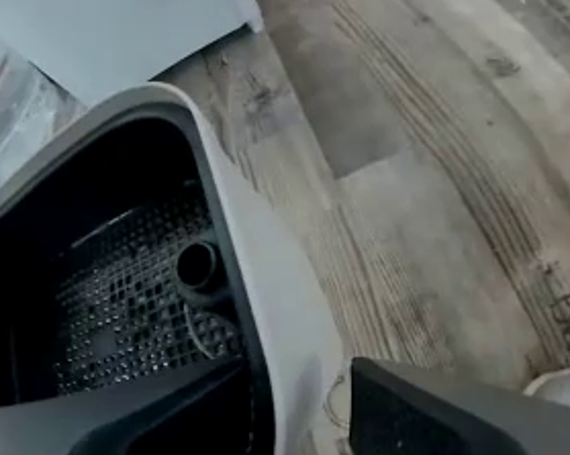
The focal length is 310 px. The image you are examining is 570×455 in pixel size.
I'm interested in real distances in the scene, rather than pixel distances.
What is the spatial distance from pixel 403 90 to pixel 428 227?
0.155m

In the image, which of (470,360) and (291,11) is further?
(291,11)

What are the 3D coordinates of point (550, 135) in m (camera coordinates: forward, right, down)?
(0.232, 0.257, -0.086)

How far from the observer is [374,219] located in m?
0.269

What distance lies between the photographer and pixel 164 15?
331 millimetres

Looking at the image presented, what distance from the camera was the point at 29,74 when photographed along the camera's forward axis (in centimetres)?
46.9

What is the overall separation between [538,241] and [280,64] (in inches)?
13.77

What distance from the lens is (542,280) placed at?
206 millimetres

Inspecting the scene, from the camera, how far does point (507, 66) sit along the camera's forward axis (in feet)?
0.871

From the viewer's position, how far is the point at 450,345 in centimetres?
21.8

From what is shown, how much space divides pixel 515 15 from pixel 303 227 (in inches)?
15.01

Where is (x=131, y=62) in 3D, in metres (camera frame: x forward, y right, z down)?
(0.374, -0.217, -0.229)

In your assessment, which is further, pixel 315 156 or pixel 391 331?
pixel 315 156

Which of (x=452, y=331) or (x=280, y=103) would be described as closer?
(x=452, y=331)

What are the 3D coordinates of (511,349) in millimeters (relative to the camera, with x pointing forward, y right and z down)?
(200, 177, 99)

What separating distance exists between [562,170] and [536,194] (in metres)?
0.041

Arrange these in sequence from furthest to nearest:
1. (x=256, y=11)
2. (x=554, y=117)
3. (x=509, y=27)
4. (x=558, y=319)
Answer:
(x=256, y=11) > (x=509, y=27) > (x=554, y=117) > (x=558, y=319)

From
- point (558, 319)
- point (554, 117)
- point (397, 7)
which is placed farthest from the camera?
point (397, 7)

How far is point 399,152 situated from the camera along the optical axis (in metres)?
0.280

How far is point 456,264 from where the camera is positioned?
23.4cm

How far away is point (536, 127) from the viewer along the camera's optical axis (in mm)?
239

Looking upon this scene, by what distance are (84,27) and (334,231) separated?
1.283ft

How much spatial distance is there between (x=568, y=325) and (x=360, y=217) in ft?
0.663
